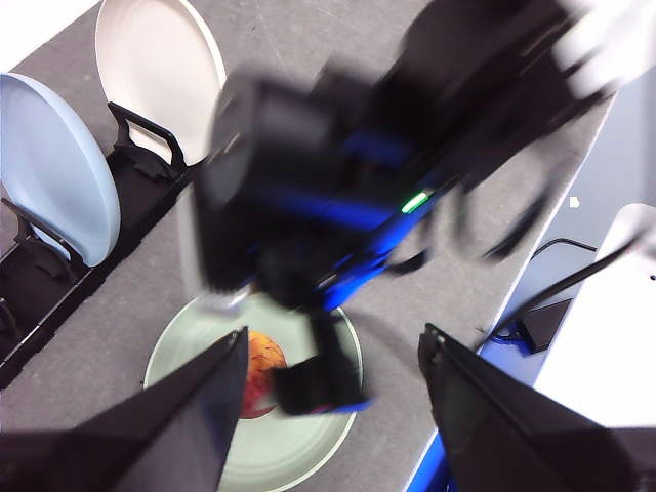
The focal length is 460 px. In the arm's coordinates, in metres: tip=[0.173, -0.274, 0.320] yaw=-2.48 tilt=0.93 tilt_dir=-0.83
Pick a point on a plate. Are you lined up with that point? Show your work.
Plate: at (279, 450)
Going straight down, the gripper lands at: (378, 477)
Offset right in the picture ≈ -0.084 m
Offset up in the picture ≈ 0.022 m
Picture right, in the arm's axes = (cos(yaw), sin(yaw)) = (cos(-2.48), sin(-2.48)) = (-0.789, -0.614)
Picture up, in the arm's axes = (-sin(yaw), cos(yaw)) = (0.614, -0.789)
Move = offset right × picture right + offset up × picture up = -0.084 × (-0.789, -0.614) + 0.022 × (0.614, -0.789) = (0.080, 0.034) m
Target = tip + move = (0.173, -0.274) + (0.080, 0.034) = (0.253, -0.240) m
Distance to move = √(0.080² + 0.034²) = 0.087 m
Lined up (within 0.02 m)? 0.087 ≥ 0.02, so no
